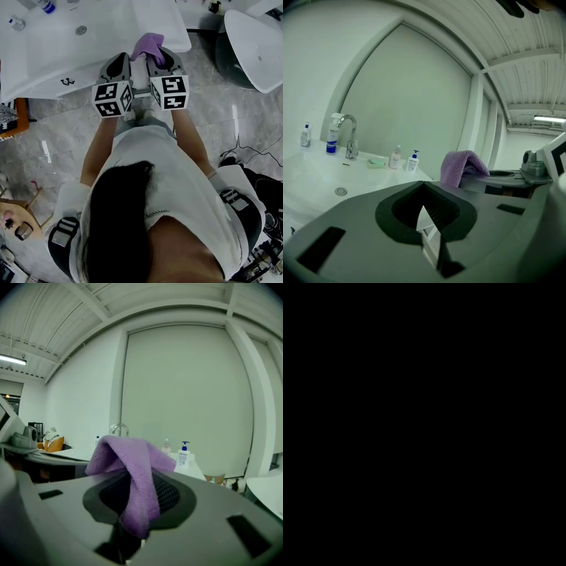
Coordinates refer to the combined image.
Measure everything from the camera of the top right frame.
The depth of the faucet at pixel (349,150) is 38.7cm.
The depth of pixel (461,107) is 122.3cm.
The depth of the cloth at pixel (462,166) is 9.2cm.
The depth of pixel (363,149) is 64.4cm.
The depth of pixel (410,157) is 55.3cm.
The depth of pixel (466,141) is 121.5cm.
